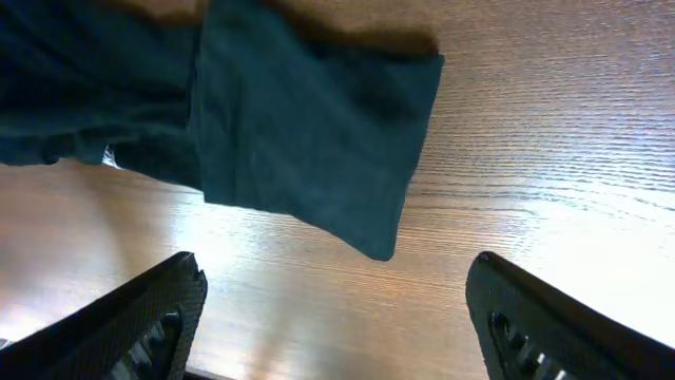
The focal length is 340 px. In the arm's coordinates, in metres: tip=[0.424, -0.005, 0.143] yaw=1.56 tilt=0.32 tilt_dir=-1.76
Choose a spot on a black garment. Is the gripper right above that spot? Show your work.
Black garment: at (275, 120)
Spot straight below the gripper: (405, 163)
Offset right in the picture ≈ -0.089 m
Offset up in the picture ≈ 0.024 m
Picture right, in the arm's axes = (cos(yaw), sin(yaw)) = (cos(1.56), sin(1.56)) = (0.011, 1.000)
Picture up, in the arm's axes = (-sin(yaw), cos(yaw)) = (-1.000, 0.011)
Move = offset right * picture right + offset up * picture up = -0.089 * (0.011, 1.000) + 0.024 * (-1.000, 0.011) = (-0.025, -0.089) m
Target = tip + move = (0.424, -0.005) + (-0.025, -0.089) = (0.399, -0.094) m
Distance to move = sqrt((-0.025)^2 + (-0.089)^2) = 0.092 m
Lined up (within 0.02 m)? 0.092 >= 0.02, so no
